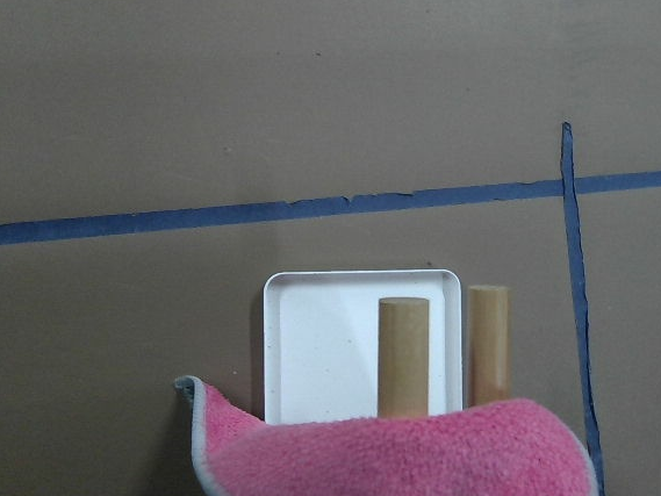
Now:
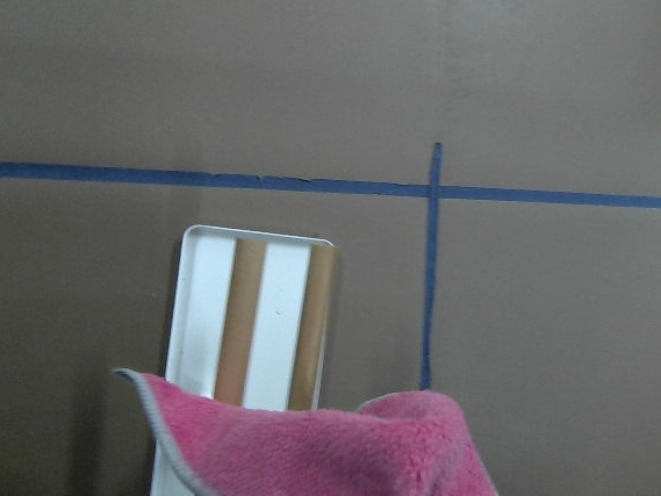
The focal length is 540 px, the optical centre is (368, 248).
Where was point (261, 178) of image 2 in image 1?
[351, 199]
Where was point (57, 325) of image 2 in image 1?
[113, 432]
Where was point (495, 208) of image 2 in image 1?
[648, 197]
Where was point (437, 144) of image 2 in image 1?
[565, 125]
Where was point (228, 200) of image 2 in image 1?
[312, 234]
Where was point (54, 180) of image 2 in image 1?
[86, 239]
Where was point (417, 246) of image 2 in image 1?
[558, 261]
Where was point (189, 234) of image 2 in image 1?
[270, 285]
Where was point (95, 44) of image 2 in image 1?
[119, 53]
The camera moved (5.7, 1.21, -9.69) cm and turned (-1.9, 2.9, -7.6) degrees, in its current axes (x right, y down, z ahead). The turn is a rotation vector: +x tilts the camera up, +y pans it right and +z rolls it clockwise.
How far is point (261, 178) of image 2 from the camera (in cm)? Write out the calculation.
In image 1: (351, 199)
Lens distortion: small
Without the rotation = (351, 199) rotated by (1.9, -2.9, 7.6) degrees = (331, 177)
Shift in x = 331 - 261 = 70 px
Pixels from centre = 331 - 368 = -37 px
Depth = (focal length * move right - pixels from centre * move ahead) / shift = (540 * 5.7 - (-37) * (-9.69)) / 70 = (3078 - 358.53) / 70 = 2719.47 / 70 = 38.8 cm
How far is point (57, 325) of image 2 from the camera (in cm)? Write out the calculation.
In image 1: (113, 432)
Lens distortion: small
Without the rotation = (113, 432) rotated by (1.9, -2.9, 7.6) degrees = (60, 379)
Shift in y = 379 - 325 = 54 px
Pixels from centre = 379 - 248 = 131 px
Depth = (focal length * move down - pixels from centre * move ahead) / shift = (540 * 1.21 - 131 * (-9.69)) / 54 = (653.4 - (-1269.39)) / 54 = 1922.79 / 54 = 35.6 cm
